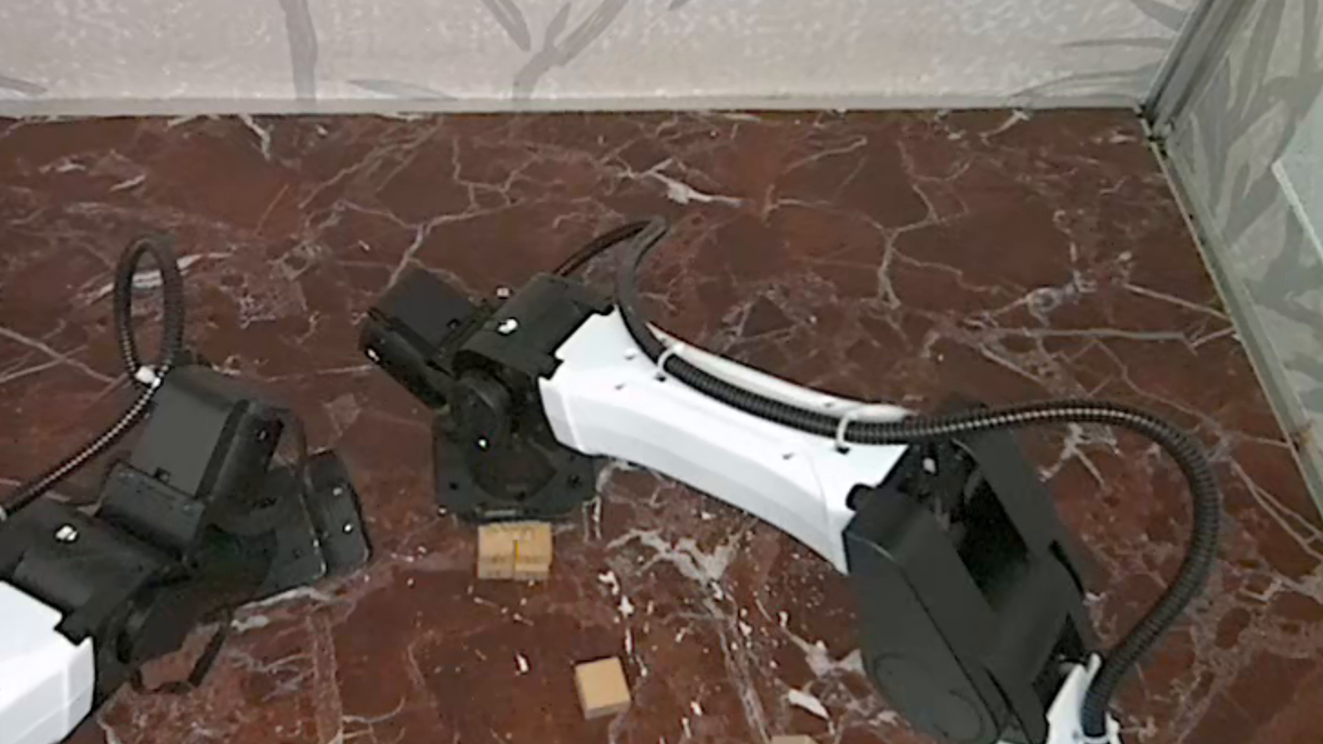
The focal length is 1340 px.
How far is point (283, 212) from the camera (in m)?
1.175
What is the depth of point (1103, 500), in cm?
99.0
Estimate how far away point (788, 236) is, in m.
1.152
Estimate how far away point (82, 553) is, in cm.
58.3
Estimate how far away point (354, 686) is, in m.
0.899
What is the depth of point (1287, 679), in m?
0.905
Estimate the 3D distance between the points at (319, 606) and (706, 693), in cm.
27.0
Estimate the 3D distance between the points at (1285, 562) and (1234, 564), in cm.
3.8
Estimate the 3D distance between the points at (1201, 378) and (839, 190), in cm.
32.2
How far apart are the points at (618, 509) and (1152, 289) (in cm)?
50.2
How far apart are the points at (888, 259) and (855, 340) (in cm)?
9.3
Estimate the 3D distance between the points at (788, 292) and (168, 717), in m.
0.583
